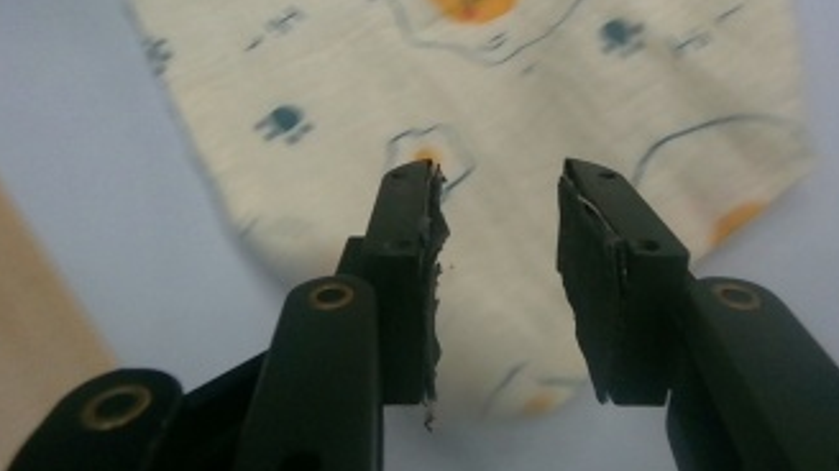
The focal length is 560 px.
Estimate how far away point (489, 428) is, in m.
0.146
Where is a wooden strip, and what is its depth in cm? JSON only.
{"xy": [6, 346], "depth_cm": 15.8}
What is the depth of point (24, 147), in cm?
19.0
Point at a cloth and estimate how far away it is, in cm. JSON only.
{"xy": [494, 19], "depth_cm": 20.8}
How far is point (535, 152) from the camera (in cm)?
18.3
